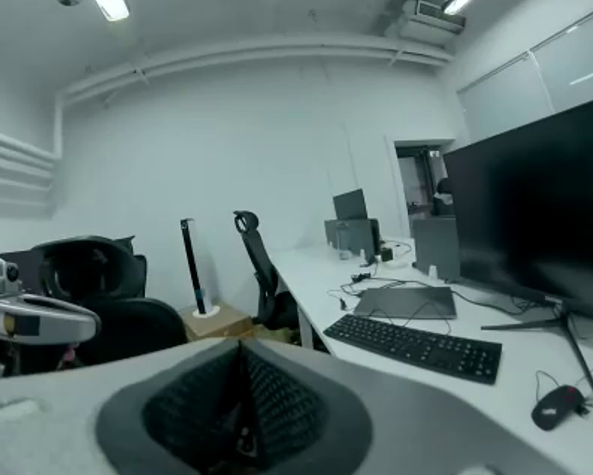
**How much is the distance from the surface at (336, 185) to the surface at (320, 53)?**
151 cm.

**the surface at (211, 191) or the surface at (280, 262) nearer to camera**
The surface at (280, 262).

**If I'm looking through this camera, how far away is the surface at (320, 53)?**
211 cm.

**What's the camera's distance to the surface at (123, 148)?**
184 cm.

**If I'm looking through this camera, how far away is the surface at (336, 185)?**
250 cm.

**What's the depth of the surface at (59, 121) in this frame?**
132 cm.

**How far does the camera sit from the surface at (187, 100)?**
200 cm.

